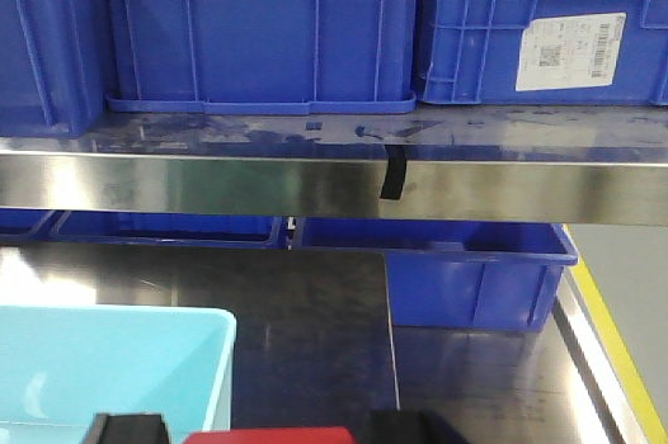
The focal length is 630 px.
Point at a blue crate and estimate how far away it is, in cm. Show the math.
Location: (192, 56)
Endpoints: (116, 57), (412, 57)
Size in pixels = 412 - 116 = 296 px
Real size ≈ 32.7 cm
Distance from the camera = focal length · real size / size in pixels = 630 · 32.7 / 296 = 69.6 cm
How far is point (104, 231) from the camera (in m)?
1.244
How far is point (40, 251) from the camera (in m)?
0.644
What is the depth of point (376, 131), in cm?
64.4
